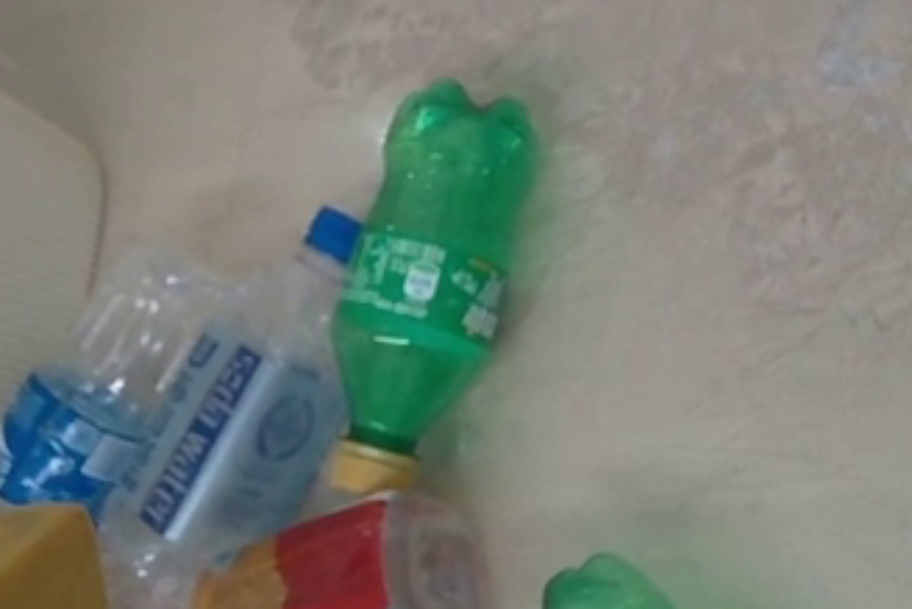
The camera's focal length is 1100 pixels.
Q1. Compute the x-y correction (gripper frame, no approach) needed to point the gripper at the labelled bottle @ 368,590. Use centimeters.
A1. The alignment correction needed for the labelled bottle @ 368,590 in the end effector's frame is 5.1 centimeters to the left and 21.6 centimeters down.

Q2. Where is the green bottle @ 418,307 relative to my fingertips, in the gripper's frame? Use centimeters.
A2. The fingertips will meet the green bottle @ 418,307 after a gripper-frame move of 3.9 centimeters to the left, 15.5 centimeters down and 26.3 centimeters forward.

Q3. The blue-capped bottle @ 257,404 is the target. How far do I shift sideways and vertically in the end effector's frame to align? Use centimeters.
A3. The in-plane displacement from the gripper axis to the blue-capped bottle @ 257,404 amounts to 10.2 centimeters to the left and 20.0 centimeters down.

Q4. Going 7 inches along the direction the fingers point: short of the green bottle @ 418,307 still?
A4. Yes.

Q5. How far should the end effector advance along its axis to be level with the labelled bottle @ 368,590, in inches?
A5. The labelled bottle @ 368,590 lies ahead of the gripper tips, along the gripper axis, by 7.4 inches.

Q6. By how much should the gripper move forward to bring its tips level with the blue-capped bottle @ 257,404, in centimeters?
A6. Along where the gripper points, the separation between its tips and the blue-capped bottle @ 257,404 is 26.3 centimeters.

